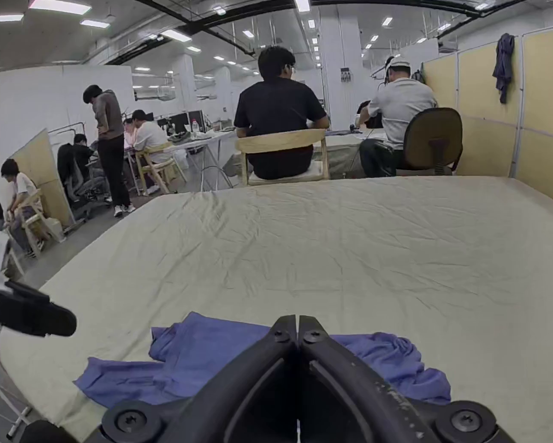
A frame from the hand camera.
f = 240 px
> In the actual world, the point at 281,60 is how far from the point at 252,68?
It comes to 288.0 in.
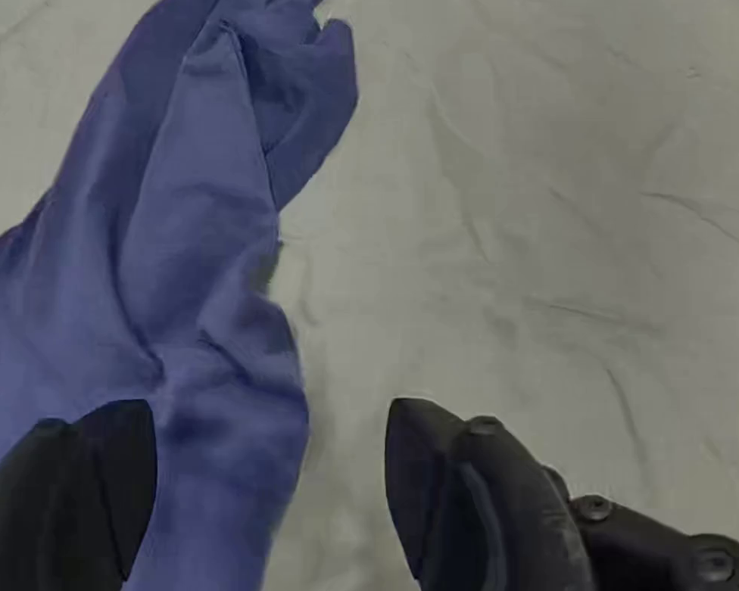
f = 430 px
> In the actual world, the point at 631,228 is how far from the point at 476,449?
It comes to 7.0 in.
